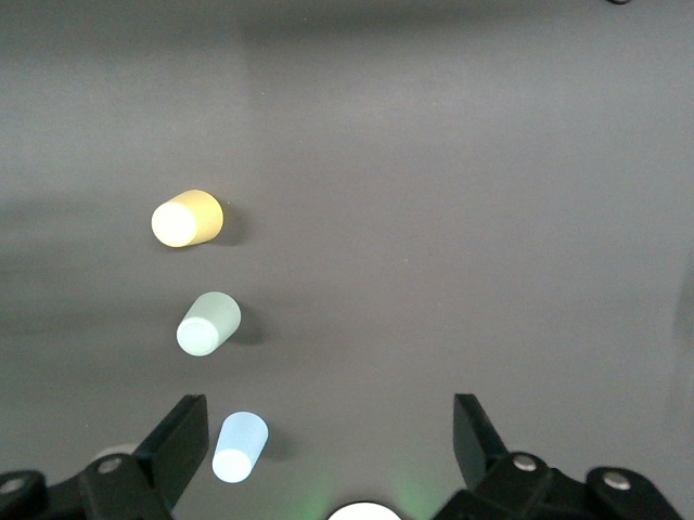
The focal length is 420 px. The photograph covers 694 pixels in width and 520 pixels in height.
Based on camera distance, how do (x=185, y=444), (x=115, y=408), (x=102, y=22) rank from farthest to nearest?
(x=115, y=408) > (x=102, y=22) > (x=185, y=444)

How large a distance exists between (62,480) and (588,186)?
0.969m

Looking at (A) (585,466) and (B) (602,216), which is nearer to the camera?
(B) (602,216)

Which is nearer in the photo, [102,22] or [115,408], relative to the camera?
[102,22]

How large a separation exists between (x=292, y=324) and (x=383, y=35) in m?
0.429

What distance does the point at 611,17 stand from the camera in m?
0.550

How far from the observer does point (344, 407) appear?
683 mm

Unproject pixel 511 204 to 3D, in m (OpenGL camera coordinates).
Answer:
(0.234, 0.083, -0.608)

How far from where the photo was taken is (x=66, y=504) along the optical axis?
0.100m

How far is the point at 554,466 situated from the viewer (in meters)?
0.716

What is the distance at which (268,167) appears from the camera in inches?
23.25

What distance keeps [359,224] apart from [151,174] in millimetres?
304

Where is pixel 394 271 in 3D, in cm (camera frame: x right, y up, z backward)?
(6.6, -1.5, -62.9)

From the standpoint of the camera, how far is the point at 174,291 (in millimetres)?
633

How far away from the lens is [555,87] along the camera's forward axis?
0.570 meters

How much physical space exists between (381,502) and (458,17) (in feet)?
2.521

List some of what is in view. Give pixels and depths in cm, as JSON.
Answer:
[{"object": "blue cup", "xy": [240, 446], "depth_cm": 60.9}]

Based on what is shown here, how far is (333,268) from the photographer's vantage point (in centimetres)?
62.7
